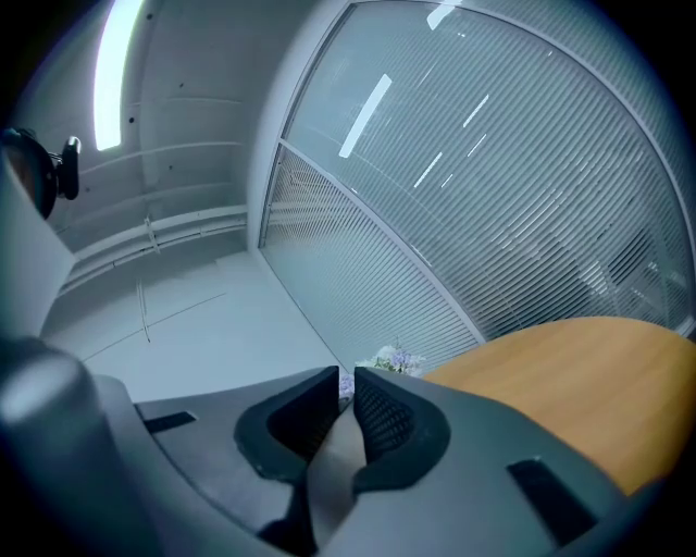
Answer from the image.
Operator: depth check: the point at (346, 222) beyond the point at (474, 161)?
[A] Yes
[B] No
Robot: [A]
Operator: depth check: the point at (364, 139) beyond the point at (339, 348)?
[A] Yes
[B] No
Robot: [B]
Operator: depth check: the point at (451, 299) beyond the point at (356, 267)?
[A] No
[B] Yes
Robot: [A]
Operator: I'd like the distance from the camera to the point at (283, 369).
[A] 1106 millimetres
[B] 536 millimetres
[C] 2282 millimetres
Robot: [A]
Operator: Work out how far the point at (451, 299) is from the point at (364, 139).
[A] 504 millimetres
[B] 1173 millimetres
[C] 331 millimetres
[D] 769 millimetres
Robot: [D]
